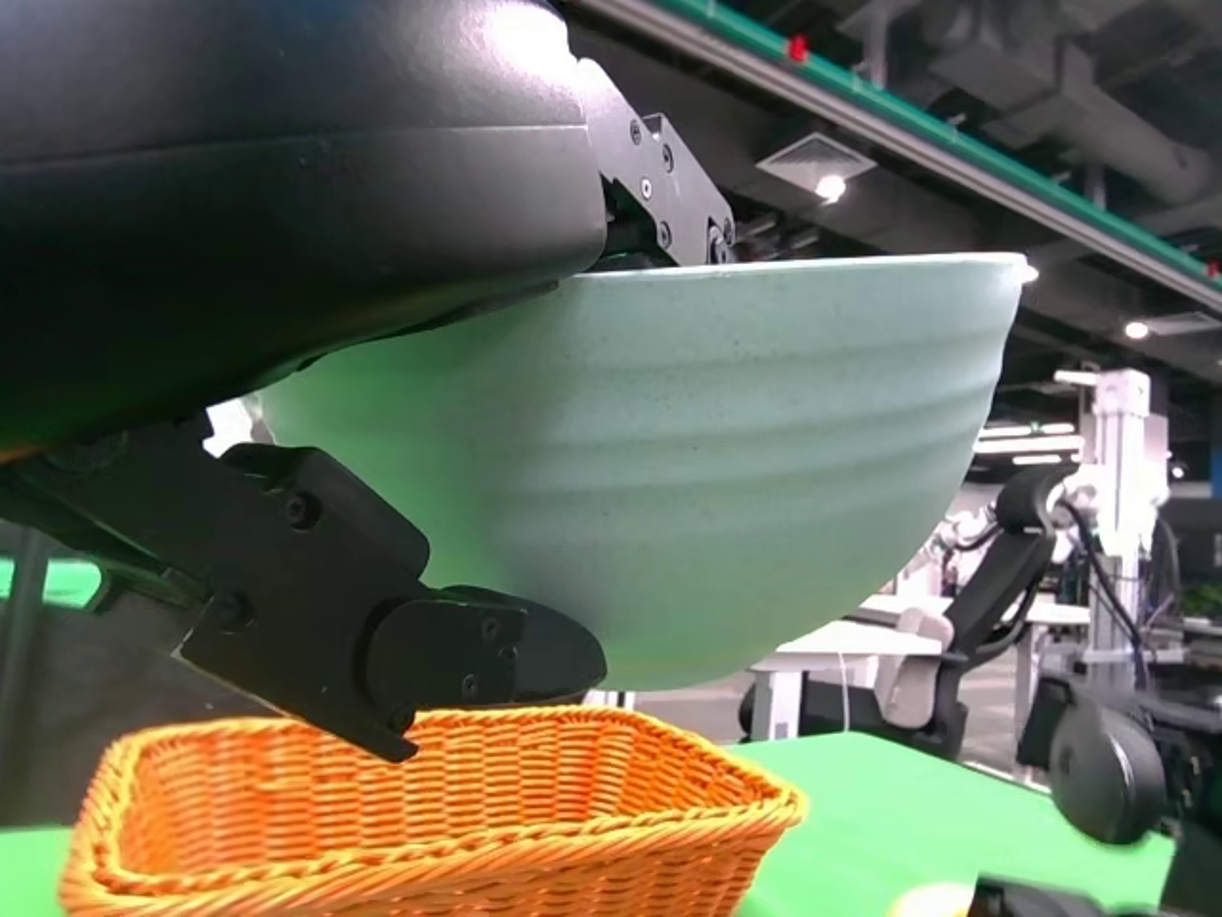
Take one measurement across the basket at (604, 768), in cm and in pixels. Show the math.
Physical span ≈ 28.4 cm
Edges: (83, 811), (804, 811)
Apparent span = 804 - 83 = 721 px
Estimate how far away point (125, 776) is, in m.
0.302
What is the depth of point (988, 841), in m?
0.524
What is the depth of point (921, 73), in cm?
371.6
